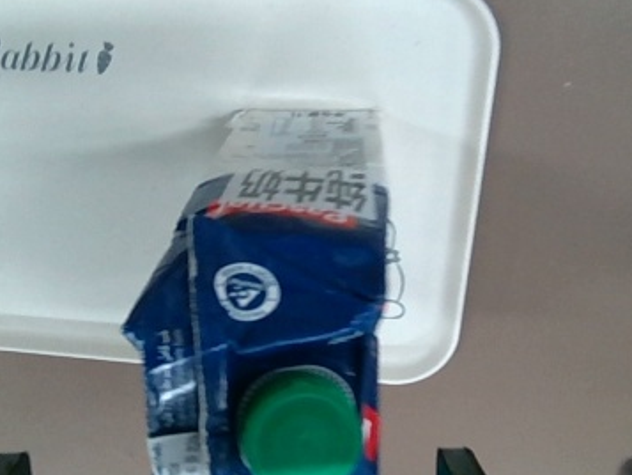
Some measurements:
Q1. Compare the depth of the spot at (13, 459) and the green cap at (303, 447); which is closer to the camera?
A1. It looks like the spot at (13, 459) is nearer.

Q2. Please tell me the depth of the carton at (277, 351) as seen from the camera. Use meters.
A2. The depth is 0.174 m.

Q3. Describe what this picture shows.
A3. A blue and white carton with a green screw cap is seen from above, over a white tray with rounded corners on a brownish surface.

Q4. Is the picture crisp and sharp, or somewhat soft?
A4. It is somewhat soft, with fine details and small print hard to make out.

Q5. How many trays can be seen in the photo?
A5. Just one

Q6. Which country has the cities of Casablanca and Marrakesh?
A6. Morocco

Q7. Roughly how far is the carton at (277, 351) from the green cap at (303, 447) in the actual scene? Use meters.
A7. My estimate is 0.024 m.

